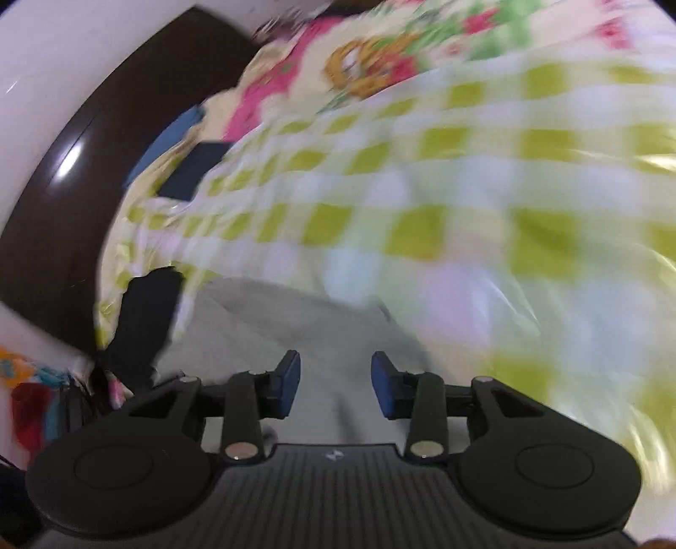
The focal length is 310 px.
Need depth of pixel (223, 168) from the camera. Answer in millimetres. 702 mm.
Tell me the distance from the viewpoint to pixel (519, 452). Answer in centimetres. 5.0 cm.
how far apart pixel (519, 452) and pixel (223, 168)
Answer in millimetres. 791 mm.
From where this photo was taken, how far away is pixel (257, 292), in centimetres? 34.5 cm.
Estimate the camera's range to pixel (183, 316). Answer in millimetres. 488 mm.
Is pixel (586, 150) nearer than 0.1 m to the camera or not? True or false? False.
